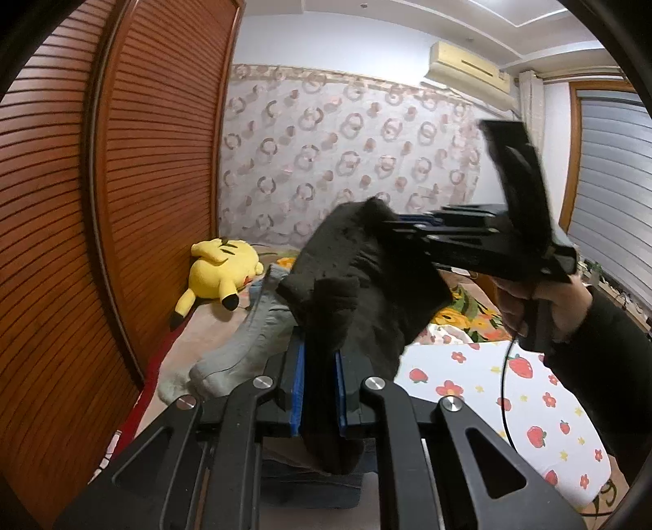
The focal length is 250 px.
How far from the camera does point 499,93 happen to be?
132.5cm

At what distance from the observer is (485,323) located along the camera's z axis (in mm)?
1009

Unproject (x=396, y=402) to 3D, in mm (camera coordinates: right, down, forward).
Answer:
(23, 38, 68)

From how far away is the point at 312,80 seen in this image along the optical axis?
1.55 meters

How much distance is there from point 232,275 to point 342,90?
169.1 cm

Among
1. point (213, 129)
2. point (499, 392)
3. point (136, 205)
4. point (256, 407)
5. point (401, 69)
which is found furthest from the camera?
point (401, 69)

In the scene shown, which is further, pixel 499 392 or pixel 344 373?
pixel 499 392

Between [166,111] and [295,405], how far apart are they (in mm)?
817

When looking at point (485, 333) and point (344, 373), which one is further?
point (485, 333)

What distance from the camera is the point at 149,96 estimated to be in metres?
0.42

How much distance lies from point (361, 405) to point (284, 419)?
24 millimetres

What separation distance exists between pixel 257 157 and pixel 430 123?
4.725ft

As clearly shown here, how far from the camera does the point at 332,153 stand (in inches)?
70.84

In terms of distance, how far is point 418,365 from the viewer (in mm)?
383

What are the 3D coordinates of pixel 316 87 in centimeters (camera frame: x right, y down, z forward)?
(-2.9, -147.0, 157.3)

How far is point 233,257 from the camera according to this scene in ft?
3.00

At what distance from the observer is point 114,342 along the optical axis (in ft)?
1.52
